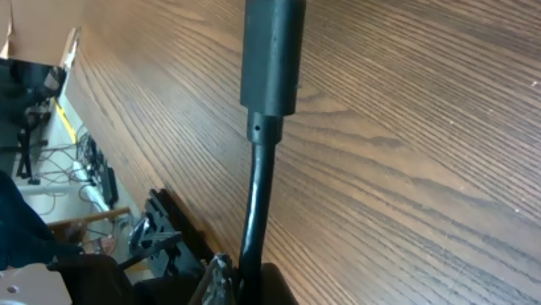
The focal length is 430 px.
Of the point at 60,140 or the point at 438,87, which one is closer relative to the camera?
the point at 438,87

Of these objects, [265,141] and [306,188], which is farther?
[306,188]

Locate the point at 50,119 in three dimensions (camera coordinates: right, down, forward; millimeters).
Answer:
(-1927, -290, 3662)

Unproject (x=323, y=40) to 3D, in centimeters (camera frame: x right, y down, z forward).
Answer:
(4.5, -9.4, 35.6)

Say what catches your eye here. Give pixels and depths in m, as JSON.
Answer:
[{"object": "connector", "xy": [272, 48], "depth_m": 0.083}]

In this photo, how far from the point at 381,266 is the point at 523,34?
0.177 metres

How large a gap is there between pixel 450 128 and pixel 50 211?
3.843 m

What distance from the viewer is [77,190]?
334.6 centimetres

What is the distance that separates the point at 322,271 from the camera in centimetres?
35.2

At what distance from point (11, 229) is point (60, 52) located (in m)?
1.417

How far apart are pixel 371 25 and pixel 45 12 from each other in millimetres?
663

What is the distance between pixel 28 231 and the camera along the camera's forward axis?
6.519 ft

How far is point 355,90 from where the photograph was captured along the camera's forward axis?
0.333 metres

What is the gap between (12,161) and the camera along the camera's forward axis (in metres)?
3.531

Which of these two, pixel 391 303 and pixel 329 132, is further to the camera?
pixel 329 132

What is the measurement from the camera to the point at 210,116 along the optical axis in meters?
0.467

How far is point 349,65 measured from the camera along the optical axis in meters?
0.337

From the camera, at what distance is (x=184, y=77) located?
50.7cm
